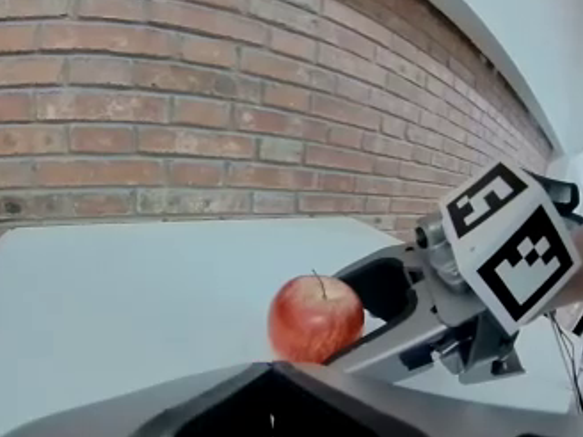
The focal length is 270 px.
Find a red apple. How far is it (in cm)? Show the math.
Position in the image: (315, 313)
Endpoints: (269, 318), (363, 318)
Apparent size = 363 - 269 = 94 px
Physical size ≈ 7.3 cm
Depth = focal length · physical size / apparent size = 270 · 7.3 / 94 = 21.0 cm
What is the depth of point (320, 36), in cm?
52.0
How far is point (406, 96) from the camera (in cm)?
70.1
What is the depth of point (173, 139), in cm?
47.5
